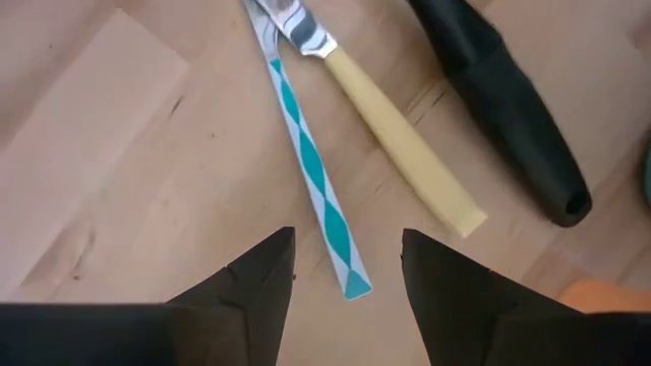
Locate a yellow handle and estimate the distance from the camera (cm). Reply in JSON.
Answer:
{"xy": [402, 153], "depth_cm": 15.9}

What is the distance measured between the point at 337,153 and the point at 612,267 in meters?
0.173

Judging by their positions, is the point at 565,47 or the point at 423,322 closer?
the point at 423,322

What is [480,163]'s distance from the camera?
0.565ft

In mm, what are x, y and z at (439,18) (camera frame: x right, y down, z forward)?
(51, -72, 142)

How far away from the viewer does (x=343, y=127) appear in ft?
0.533

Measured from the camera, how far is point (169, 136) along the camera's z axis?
0.507 ft

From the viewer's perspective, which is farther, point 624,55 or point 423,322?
point 624,55

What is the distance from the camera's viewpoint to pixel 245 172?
6.29 inches

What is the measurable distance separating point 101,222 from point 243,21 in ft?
0.379

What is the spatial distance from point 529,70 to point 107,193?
0.720ft

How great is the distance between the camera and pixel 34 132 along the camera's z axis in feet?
0.485

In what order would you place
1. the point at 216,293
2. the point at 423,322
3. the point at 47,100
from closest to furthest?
the point at 216,293 → the point at 423,322 → the point at 47,100

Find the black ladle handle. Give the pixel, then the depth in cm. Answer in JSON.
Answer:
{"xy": [509, 102], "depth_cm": 14.8}

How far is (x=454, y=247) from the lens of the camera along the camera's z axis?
0.175 metres

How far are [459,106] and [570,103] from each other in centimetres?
6.3

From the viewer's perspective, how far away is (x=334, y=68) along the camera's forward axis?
0.504 feet

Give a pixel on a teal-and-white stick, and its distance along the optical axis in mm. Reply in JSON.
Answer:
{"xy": [310, 173], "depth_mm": 154}

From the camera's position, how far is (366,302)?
0.568ft

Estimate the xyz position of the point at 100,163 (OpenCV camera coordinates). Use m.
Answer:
(-0.103, -0.011, 0.152)
